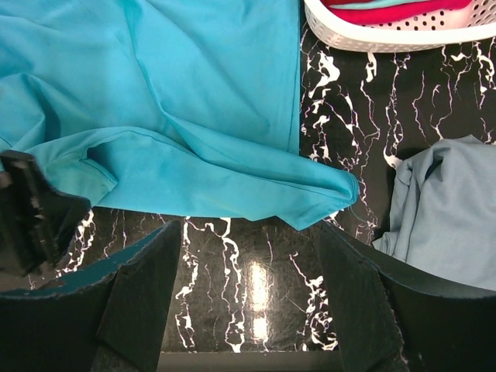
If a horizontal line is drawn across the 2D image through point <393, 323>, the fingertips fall above it.
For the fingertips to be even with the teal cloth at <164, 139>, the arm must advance 18.5 centimeters.
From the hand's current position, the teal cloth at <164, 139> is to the left.
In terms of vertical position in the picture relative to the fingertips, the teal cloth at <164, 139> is further up.
